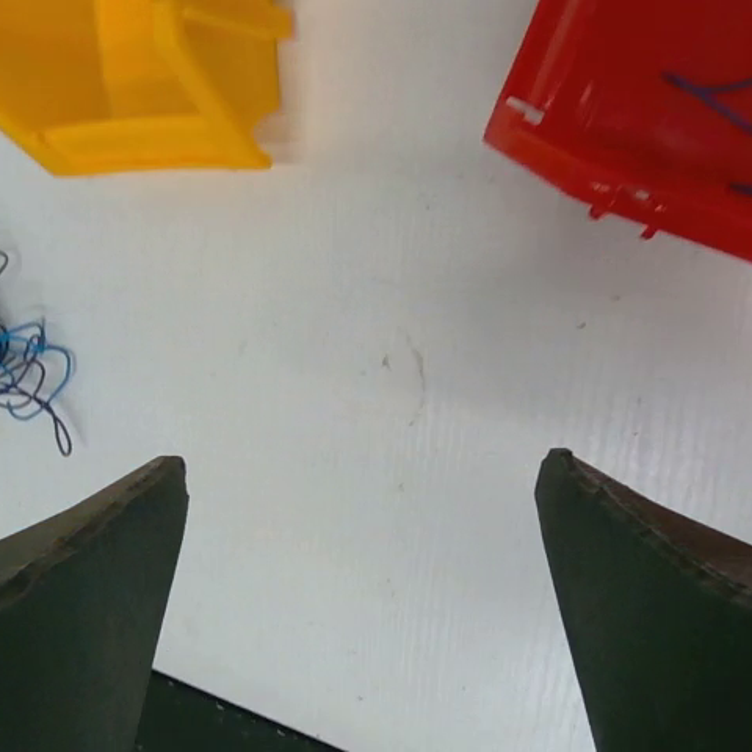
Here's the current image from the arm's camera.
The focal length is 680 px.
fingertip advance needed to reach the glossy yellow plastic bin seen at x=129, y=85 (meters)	0.232
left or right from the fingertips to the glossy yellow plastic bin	left
